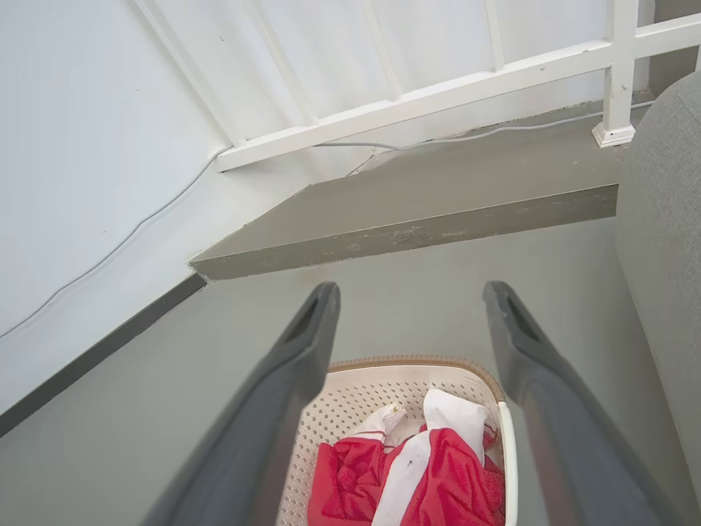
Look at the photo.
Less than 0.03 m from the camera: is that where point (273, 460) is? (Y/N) N.
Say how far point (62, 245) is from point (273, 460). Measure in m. 0.966 m.
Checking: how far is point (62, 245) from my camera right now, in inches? 32.7 in.
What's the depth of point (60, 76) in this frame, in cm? 70.5 cm.
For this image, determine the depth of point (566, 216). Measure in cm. 62.1 cm.
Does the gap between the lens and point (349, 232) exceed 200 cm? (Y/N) N.
